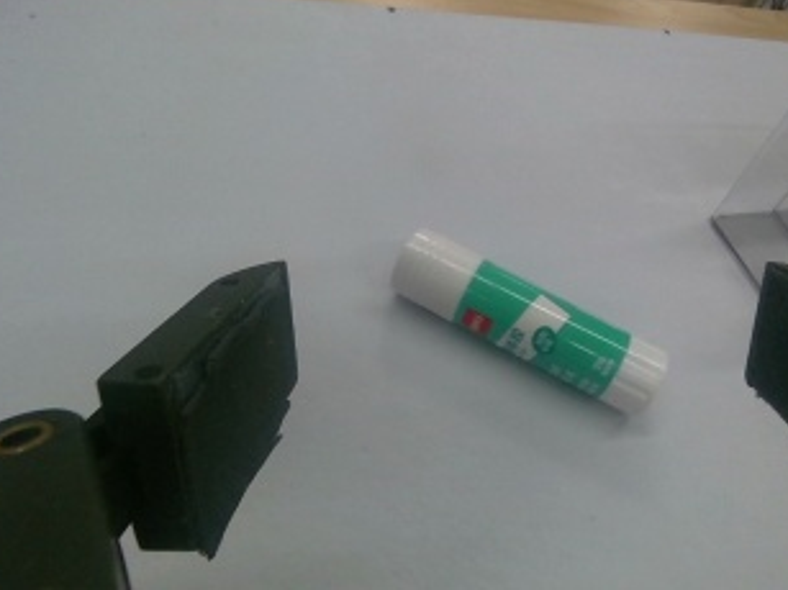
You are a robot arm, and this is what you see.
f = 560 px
In reality, the glue stick at column 594, row 357 is 2.4 cm wide.
Tip to tip, the glue stick at column 594, row 357 measures about 9.6 cm.
